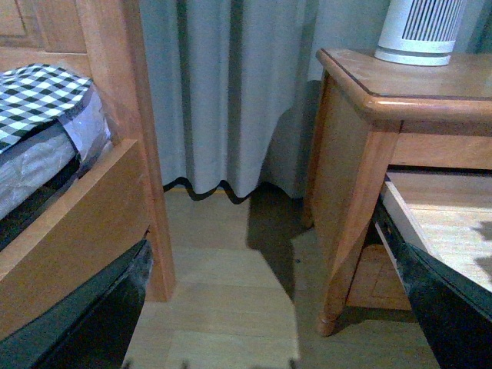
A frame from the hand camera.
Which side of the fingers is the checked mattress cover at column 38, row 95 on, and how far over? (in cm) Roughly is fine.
In the left-right direction, the checked mattress cover at column 38, row 95 is displaced from the claw by 25 centimetres left.
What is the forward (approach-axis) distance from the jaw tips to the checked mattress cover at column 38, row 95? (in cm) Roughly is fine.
The forward offset of the checked mattress cover at column 38, row 95 from the gripper's fingertips along the gripper's axis is 28 centimetres.
